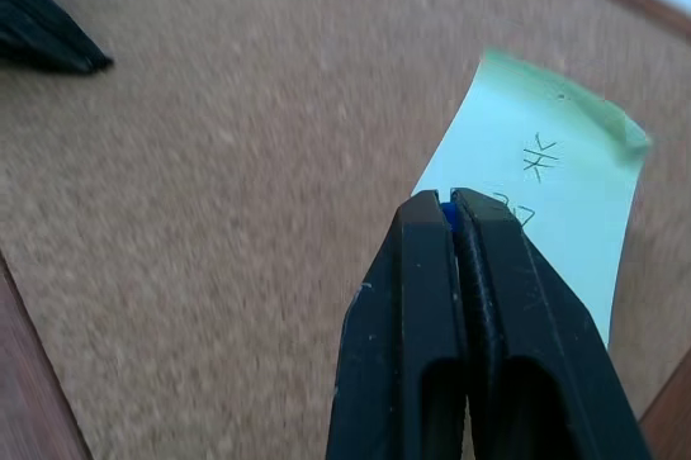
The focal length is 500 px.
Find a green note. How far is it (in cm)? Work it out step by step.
Pixel: (542, 186)
Edges: (443, 138), (624, 231)
Span in pixels = √((624 - 443)² + (231 - 138)²) = 203 px
Actual span ≈ 5.8 cm
Distance from the camera = focal length · actual span / span in pixels = 500 · 5.8 / 203 = 14.3 cm
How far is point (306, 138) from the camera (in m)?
0.172
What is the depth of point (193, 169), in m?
0.160
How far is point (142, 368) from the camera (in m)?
0.122
